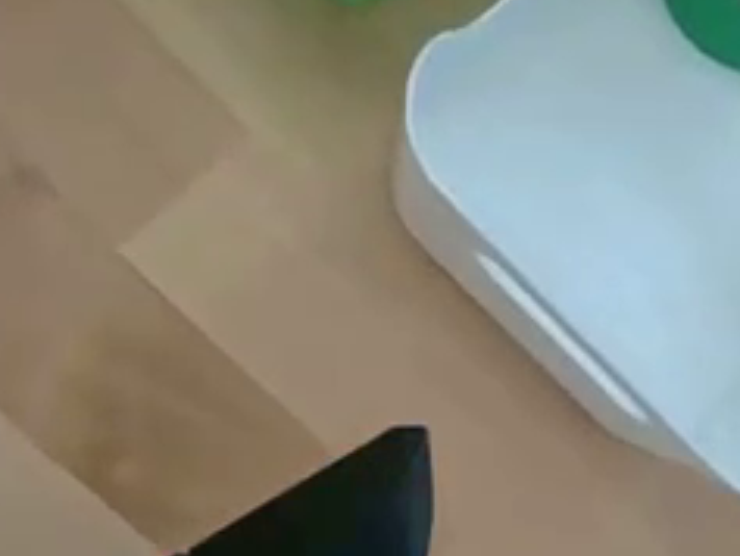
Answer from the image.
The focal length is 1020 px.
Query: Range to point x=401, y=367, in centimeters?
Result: 29.2 centimeters.
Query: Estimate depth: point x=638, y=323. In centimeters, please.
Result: 29.9 centimeters.
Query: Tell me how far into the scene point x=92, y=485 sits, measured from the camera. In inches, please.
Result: 11.0 inches.
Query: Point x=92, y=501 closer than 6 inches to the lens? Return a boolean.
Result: False
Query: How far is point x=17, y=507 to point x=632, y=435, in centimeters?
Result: 16.0 centimeters.
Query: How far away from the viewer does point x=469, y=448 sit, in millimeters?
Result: 292 millimeters.
